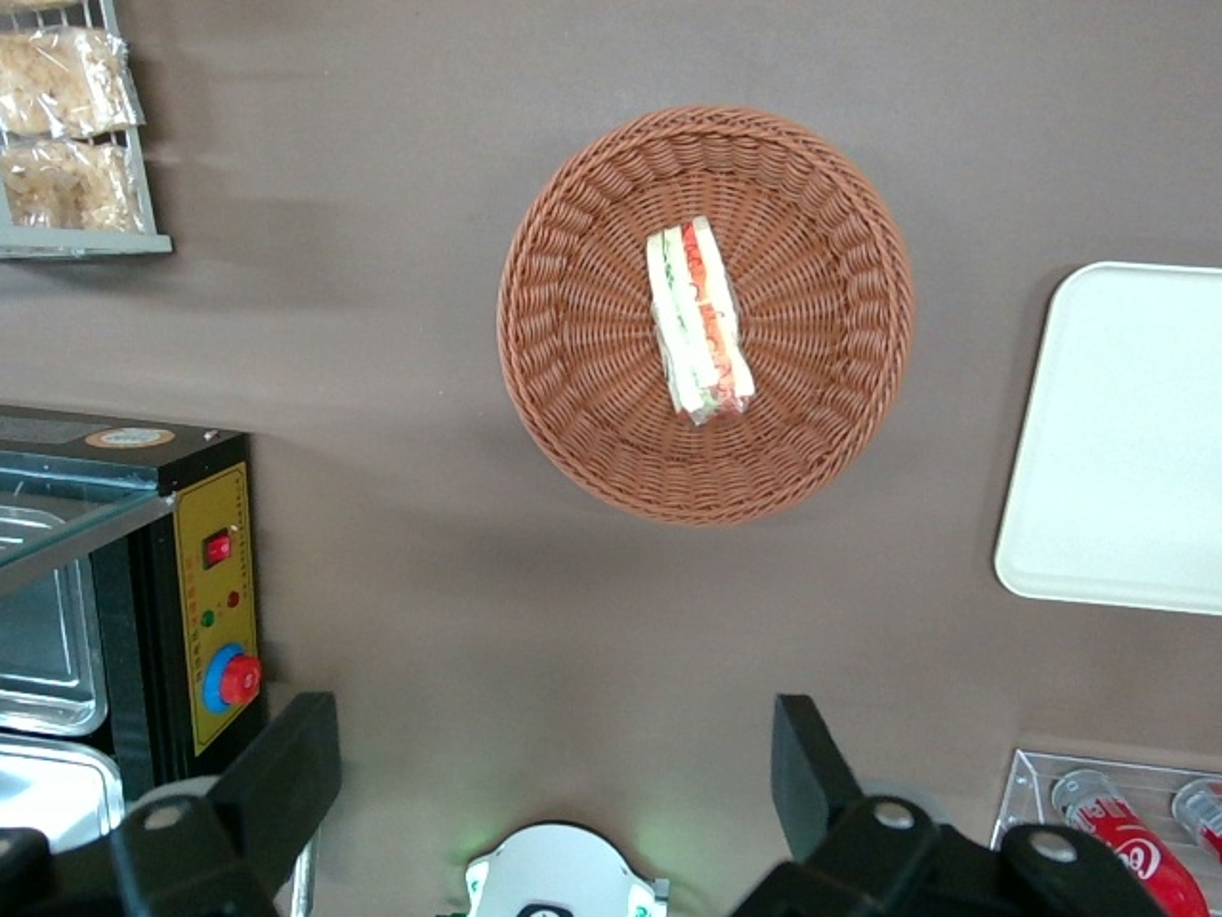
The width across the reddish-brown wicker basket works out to 29.0 centimeters.
